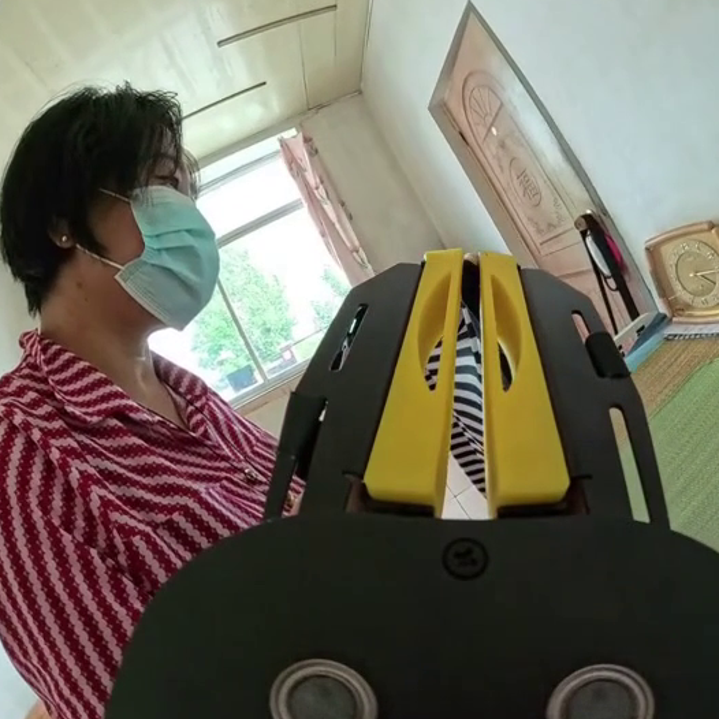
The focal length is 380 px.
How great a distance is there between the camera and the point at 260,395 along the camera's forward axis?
13.003 ft

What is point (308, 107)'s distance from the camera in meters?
3.426

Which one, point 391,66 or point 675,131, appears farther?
point 391,66

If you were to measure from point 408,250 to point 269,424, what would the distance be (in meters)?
2.198

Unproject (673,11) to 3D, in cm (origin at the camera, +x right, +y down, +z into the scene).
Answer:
(90.1, -102.7, 53.8)

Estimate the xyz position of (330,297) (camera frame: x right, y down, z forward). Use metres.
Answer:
(-0.313, -0.622, 3.936)

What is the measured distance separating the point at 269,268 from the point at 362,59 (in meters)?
2.299

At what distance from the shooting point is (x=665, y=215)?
3.610 feet

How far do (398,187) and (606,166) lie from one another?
8.469 feet

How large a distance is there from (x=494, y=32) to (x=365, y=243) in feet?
7.905

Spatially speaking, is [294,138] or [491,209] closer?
[491,209]

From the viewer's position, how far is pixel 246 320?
13.254ft

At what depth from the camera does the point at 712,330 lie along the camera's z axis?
1.008 meters

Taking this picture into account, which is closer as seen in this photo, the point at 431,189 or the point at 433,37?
the point at 433,37

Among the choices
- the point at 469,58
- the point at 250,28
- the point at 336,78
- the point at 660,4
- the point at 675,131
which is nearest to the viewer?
the point at 660,4

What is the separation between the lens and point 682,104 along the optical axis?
737 mm

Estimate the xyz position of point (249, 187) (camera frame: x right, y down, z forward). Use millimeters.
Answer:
(-1298, -1792, 3936)

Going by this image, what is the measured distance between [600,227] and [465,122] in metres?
1.333

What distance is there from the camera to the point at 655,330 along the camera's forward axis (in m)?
1.327

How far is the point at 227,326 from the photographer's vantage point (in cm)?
405.0

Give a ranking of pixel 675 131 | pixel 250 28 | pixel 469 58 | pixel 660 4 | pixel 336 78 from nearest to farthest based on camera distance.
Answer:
1. pixel 660 4
2. pixel 675 131
3. pixel 469 58
4. pixel 250 28
5. pixel 336 78

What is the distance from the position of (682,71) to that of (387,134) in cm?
318.6

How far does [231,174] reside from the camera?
12.766ft
